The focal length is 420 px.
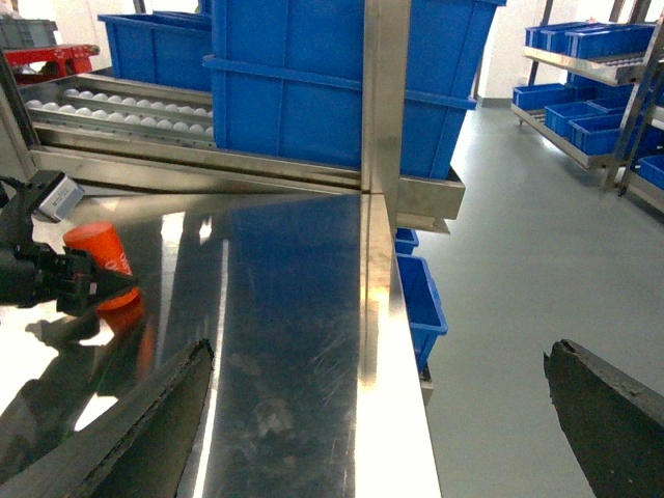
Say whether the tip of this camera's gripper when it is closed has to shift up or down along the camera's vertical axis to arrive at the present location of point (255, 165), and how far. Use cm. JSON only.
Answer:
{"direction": "up", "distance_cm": 19.3}

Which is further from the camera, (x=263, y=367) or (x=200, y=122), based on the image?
(x=200, y=122)

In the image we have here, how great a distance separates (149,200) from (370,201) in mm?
375

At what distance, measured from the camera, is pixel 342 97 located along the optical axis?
2.392 feet

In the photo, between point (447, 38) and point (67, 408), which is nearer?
point (67, 408)

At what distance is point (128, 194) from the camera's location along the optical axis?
0.76m

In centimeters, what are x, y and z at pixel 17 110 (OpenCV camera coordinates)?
(-53.4, -24.7, 68.6)

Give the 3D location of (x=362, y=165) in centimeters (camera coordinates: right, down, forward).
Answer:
(4.0, -15.9, 70.6)

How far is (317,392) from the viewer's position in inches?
13.76

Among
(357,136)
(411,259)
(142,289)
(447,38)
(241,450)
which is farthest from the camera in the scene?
(411,259)

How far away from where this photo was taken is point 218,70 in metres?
0.72

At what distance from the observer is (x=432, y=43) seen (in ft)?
2.22

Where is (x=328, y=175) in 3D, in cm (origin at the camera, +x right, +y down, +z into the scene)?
(-1.9, -15.2, 76.0)

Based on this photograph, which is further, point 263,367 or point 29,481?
point 263,367

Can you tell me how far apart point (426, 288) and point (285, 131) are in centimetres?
62.9

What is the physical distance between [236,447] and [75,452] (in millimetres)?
264

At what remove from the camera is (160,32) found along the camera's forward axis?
3.609 feet

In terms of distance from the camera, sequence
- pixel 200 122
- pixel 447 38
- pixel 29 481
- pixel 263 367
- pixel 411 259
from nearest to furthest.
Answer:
pixel 29 481 → pixel 263 367 → pixel 447 38 → pixel 200 122 → pixel 411 259

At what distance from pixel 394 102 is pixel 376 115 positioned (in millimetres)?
35

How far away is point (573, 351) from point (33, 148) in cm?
87.9

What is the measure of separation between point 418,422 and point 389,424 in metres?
0.02

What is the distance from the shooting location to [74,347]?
398 millimetres

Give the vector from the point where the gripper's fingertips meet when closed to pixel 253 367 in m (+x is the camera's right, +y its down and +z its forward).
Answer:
(-0.086, 0.076, 0.274)

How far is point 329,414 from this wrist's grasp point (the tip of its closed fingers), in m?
0.25

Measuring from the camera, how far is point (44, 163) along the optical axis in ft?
2.37

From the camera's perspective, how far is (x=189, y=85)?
1.17 m

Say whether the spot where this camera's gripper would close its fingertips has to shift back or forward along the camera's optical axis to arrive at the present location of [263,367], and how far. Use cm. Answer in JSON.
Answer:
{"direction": "forward", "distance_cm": 27.4}
